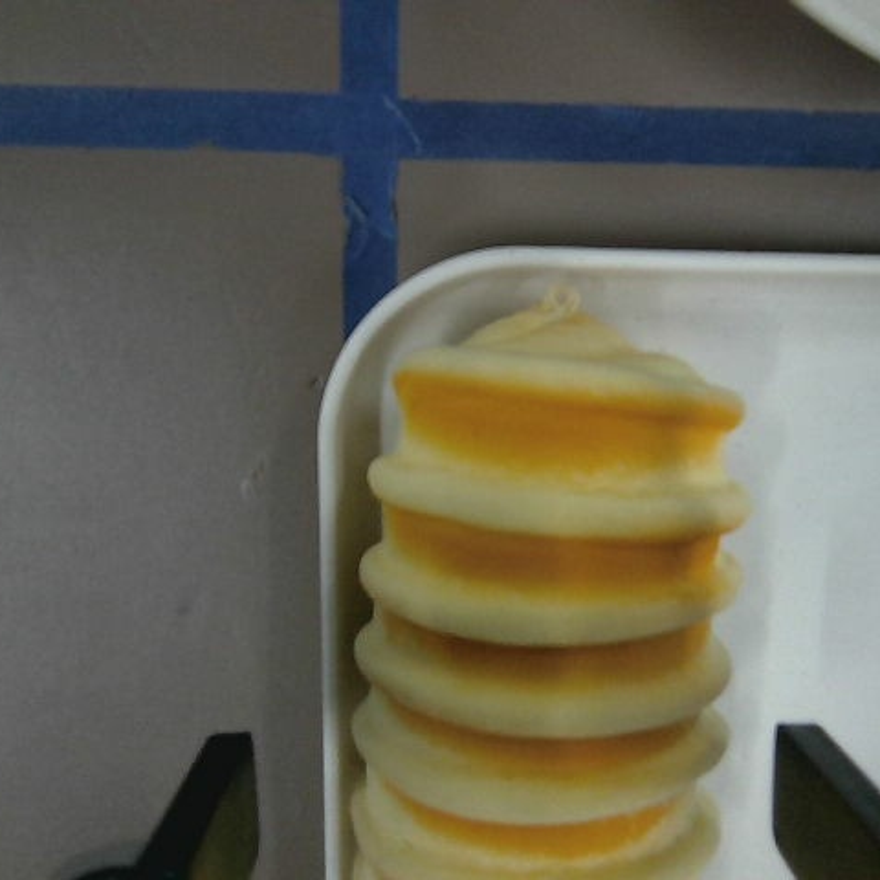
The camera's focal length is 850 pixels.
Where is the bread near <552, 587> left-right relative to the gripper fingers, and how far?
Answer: 5 mm right
